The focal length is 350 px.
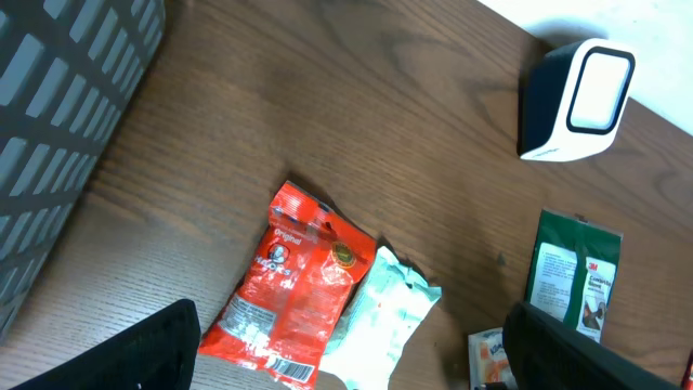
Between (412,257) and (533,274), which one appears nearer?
(412,257)

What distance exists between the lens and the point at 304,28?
0.344 meters

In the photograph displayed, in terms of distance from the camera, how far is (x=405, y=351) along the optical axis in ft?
1.225

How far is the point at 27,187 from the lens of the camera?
166 mm

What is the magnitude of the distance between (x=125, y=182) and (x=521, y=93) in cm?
43.4

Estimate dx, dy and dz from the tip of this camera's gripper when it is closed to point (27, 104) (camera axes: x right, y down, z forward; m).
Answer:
(-0.125, -0.069, 0.041)

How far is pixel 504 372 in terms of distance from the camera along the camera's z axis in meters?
0.362

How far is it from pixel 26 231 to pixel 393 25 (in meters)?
0.352

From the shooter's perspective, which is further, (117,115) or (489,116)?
(489,116)

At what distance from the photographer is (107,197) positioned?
0.291 meters

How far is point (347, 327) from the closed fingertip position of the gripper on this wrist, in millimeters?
251

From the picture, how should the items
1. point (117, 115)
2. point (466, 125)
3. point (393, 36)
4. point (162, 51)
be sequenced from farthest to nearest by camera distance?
point (466, 125) → point (393, 36) → point (162, 51) → point (117, 115)

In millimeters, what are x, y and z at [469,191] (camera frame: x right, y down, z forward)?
(137, -5, 400)

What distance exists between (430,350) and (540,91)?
309 millimetres

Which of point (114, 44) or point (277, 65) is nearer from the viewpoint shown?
point (114, 44)

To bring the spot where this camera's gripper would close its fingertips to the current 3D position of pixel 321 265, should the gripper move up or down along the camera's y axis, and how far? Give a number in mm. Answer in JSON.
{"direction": "down", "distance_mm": 28}

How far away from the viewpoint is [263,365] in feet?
0.983

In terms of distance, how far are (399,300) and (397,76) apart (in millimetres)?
232

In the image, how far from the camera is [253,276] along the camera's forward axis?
0.296m

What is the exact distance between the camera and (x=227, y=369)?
318 mm

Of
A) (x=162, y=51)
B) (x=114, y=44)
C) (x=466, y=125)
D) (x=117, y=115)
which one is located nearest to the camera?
(x=114, y=44)

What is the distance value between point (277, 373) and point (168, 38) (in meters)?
0.308

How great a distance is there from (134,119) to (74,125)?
4.90 inches

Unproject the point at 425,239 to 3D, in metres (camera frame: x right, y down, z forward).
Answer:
(0.083, 0.048, 0.382)

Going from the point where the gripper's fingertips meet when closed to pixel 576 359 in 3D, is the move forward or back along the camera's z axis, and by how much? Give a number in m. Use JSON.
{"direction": "back", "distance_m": 0.029}

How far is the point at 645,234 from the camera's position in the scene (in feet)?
1.606

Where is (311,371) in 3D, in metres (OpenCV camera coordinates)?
(-0.034, 0.157, 0.313)
